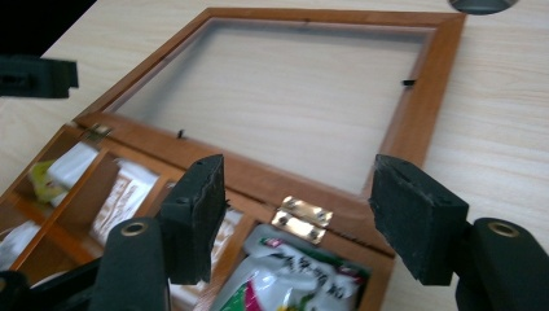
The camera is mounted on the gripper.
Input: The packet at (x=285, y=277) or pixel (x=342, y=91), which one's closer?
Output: The packet at (x=285, y=277)
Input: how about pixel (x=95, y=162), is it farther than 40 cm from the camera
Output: No
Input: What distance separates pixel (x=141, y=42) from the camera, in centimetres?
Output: 35.5 cm
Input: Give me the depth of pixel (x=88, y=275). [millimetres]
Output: 65 mm
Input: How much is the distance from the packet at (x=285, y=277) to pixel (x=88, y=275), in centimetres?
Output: 8.0 cm
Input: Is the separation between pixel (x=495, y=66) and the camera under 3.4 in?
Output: No
